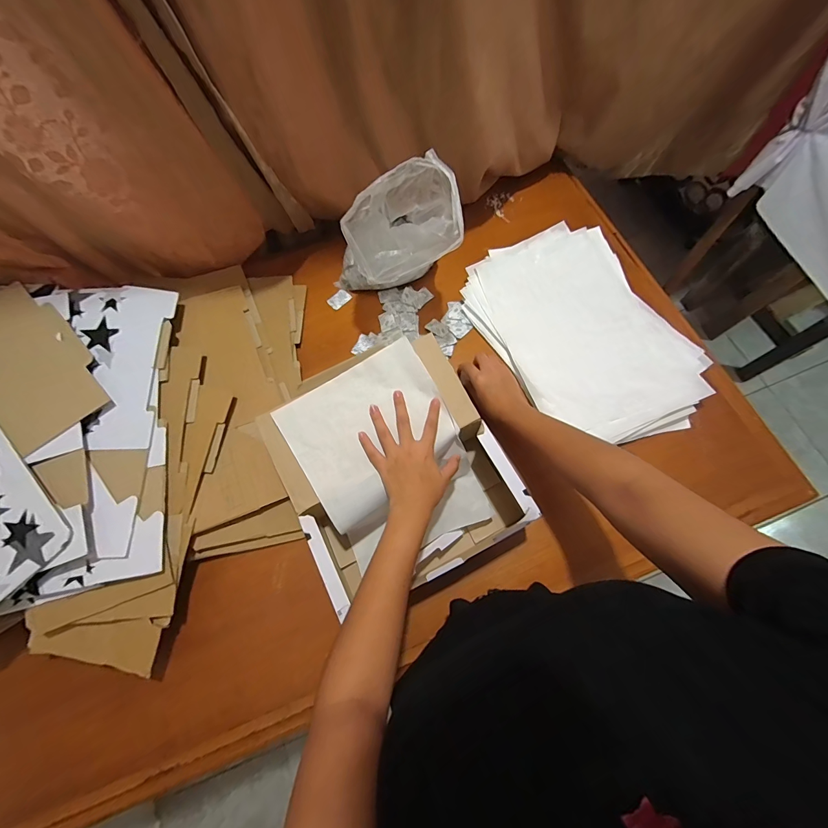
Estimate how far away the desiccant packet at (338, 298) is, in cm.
70.2
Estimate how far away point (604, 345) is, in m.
0.613
